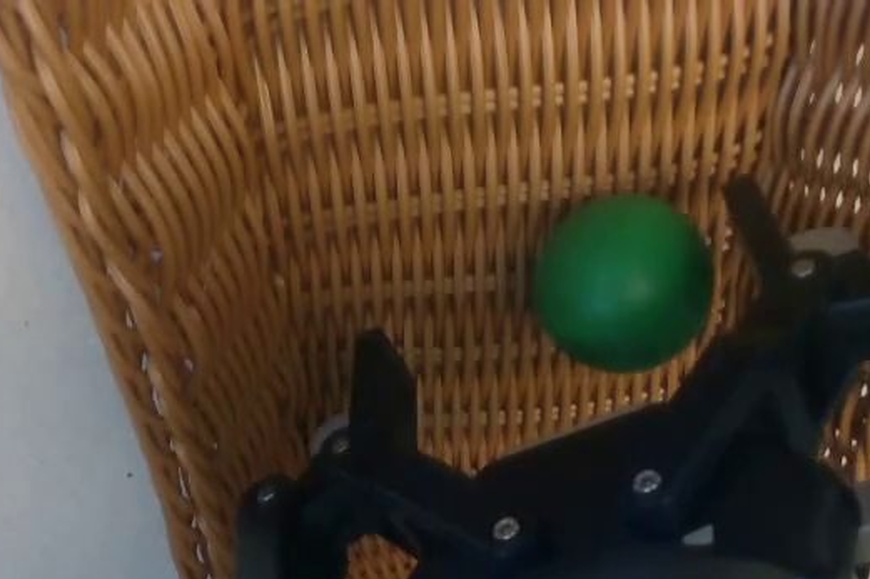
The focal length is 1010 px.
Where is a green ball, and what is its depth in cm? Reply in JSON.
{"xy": [625, 267], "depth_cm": 23.4}
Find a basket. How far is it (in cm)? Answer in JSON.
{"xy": [276, 179], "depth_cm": 24.4}
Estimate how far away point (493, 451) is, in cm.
31.5
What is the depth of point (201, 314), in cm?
23.2
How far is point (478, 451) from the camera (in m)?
0.314
